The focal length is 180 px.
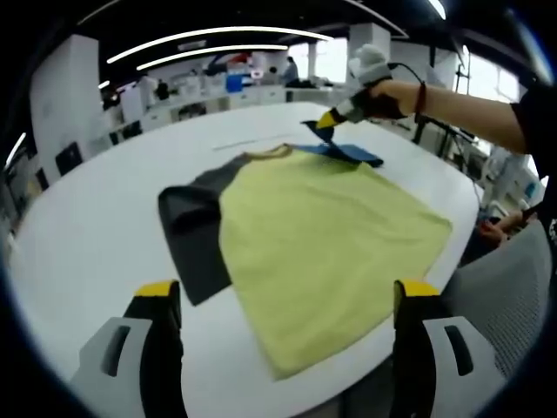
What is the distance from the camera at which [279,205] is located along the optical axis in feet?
0.977

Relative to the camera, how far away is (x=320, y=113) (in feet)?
2.757

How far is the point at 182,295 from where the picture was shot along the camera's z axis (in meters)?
0.176

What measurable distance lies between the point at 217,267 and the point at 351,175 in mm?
311

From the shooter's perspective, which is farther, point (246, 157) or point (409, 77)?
point (409, 77)

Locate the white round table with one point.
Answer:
(78, 226)

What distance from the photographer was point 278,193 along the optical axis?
0.320 meters

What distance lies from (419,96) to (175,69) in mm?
6633

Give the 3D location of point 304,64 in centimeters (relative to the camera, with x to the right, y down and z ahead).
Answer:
(59.0, -454.7, 464.9)

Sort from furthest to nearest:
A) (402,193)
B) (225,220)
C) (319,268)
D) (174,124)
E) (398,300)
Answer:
(174,124)
(402,193)
(225,220)
(319,268)
(398,300)

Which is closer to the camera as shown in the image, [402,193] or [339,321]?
[339,321]

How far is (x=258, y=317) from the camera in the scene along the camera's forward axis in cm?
16.4

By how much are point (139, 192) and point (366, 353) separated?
511 millimetres

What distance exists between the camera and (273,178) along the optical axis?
1.176 ft

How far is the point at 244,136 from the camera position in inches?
22.41

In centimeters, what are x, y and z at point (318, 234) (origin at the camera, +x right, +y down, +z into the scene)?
(4.5, 3.9, 25.0)

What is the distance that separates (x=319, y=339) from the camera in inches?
5.63

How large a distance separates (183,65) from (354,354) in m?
6.790
